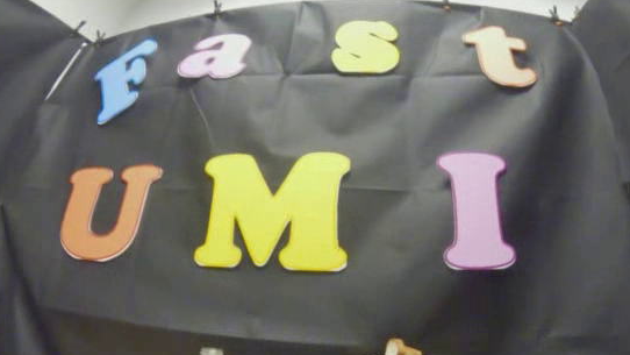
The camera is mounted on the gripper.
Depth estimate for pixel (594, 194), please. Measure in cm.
70.9
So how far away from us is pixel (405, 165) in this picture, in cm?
86.6
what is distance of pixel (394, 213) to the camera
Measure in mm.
808
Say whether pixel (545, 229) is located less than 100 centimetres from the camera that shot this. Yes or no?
Yes.
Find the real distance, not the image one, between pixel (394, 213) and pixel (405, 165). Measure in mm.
141
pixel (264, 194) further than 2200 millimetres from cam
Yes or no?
No.
